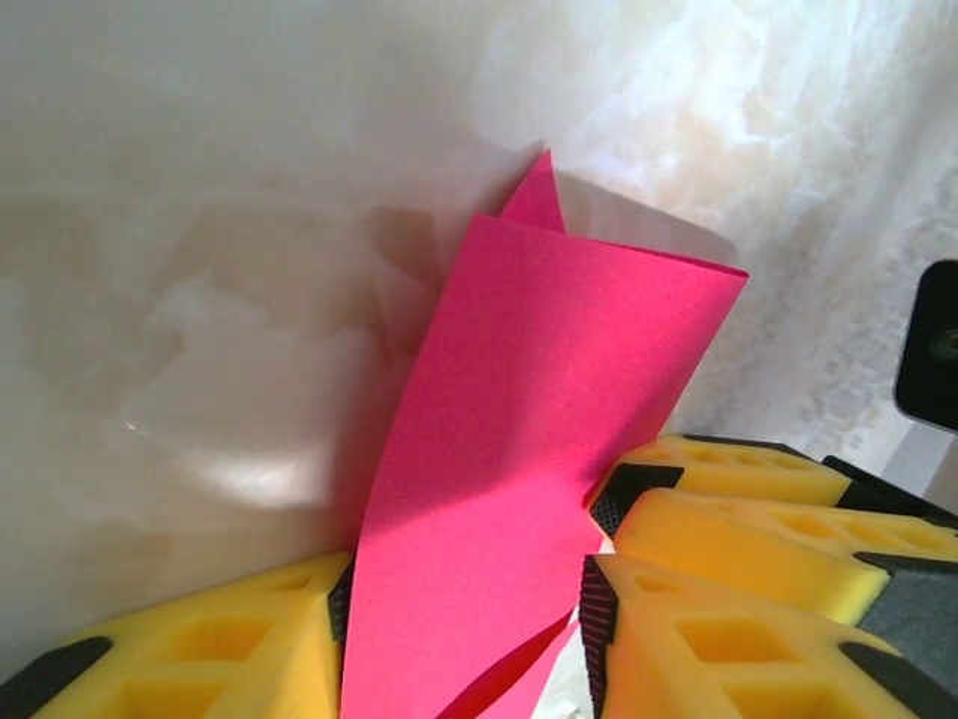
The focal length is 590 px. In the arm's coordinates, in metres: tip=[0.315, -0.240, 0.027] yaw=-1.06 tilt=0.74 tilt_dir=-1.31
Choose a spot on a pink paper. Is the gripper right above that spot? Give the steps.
Pink paper: pixel (524, 450)
Where the gripper would land: (441, 547)
Error right in the image ≈ 0.018 m
Error up in the image ≈ 0.012 m
Image right, in the arm's axes = (cos(yaw), sin(yaw)) = (cos(-1.06), sin(-1.06)) = (0.489, -0.872)
Image up, in the arm's axes = (-sin(yaw), cos(yaw)) = (0.872, 0.489)
Move = error right × image right + error up × image up = 0.018 × (0.489, -0.872) + 0.012 × (0.872, 0.489) = (0.019, -0.010) m
Goal = tip + move = (0.315, -0.240) + (0.019, -0.010) = (0.334, -0.250) m
Distance to move = √(0.019² + (-0.010)²) = 0.021 m
Lined up (within 0.02 m)? 0.021 ≥ 0.02, so no
